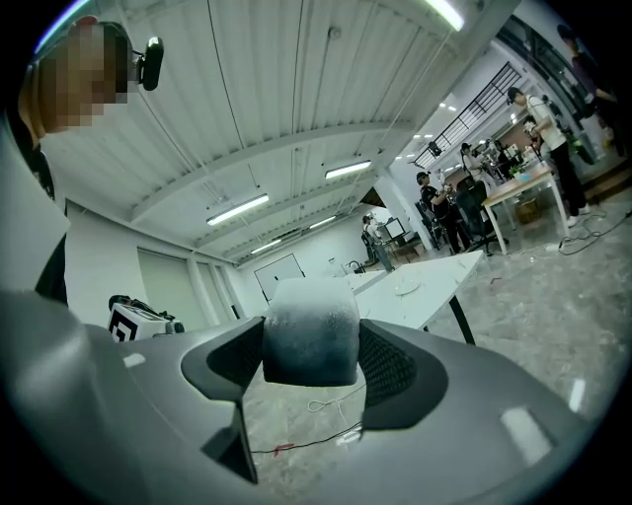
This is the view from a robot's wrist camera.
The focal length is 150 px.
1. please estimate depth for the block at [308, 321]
Close to 10.0 cm.
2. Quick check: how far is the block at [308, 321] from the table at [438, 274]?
The distance is about 85.3 cm.
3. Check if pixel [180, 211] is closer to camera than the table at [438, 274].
Nope
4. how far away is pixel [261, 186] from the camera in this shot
Roughly 269.0 cm.
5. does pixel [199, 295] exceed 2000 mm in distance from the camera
Yep
